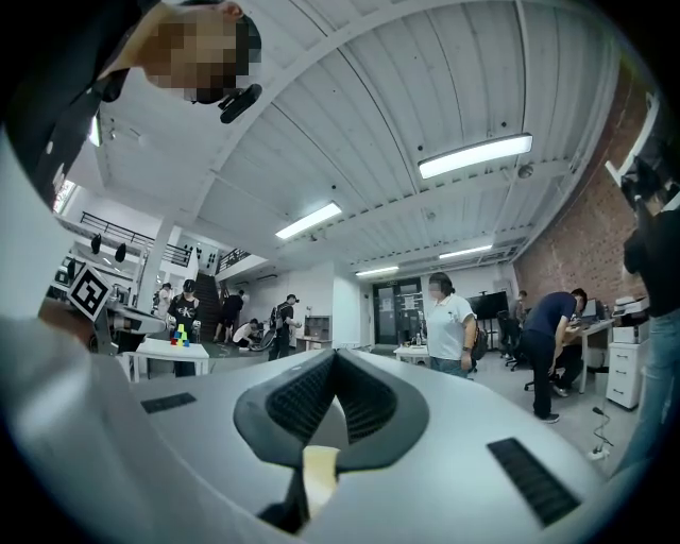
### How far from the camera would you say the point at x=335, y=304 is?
418.1 centimeters.

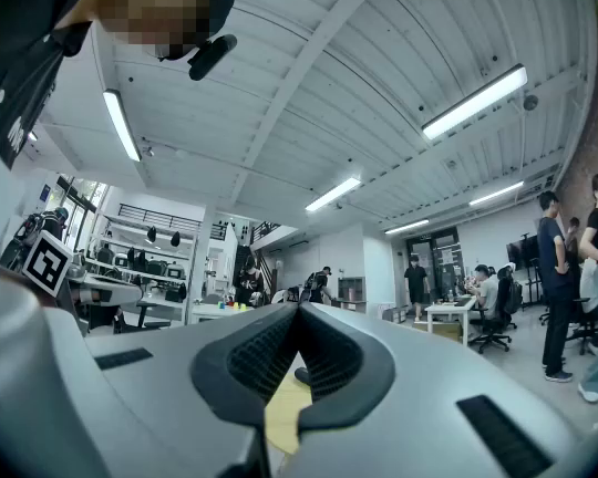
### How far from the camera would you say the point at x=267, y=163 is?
246.9 centimeters.

